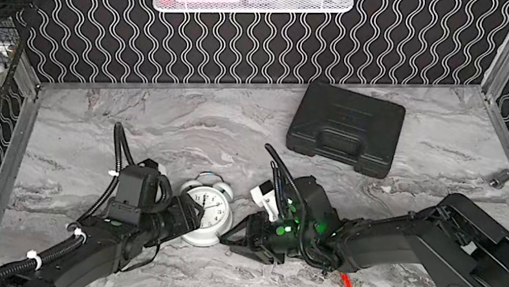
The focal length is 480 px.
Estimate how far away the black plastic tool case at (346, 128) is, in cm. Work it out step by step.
Endpoints: (296, 112), (396, 143)
Physical size ≈ 23.0 cm
Size in the image = √((396 − 296)² + (143 − 112)²) = 105 px
Distance = focal length × physical size ÷ size in the image = 480 × 23.0 ÷ 105 = 105.1 cm
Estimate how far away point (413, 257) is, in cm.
56.6
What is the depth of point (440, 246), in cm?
53.6
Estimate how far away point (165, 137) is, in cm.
112.8
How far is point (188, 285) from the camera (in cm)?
90.9
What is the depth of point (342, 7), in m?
0.93
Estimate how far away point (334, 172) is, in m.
1.07
